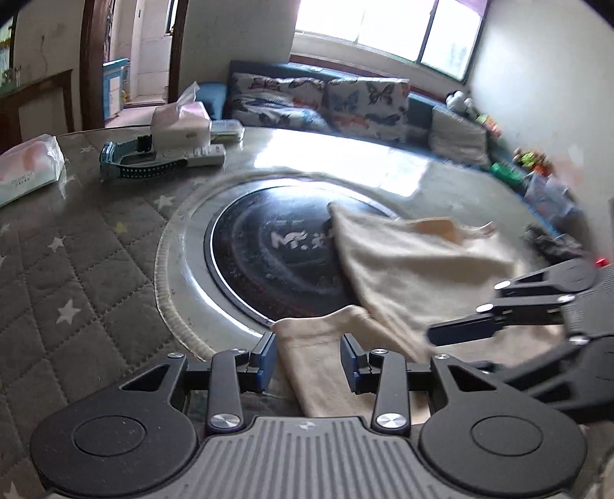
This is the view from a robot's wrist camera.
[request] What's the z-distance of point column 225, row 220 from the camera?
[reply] roughly 28.8 cm
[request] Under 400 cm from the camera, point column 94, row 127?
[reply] yes
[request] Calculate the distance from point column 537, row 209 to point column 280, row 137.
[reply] roughly 209.3 cm
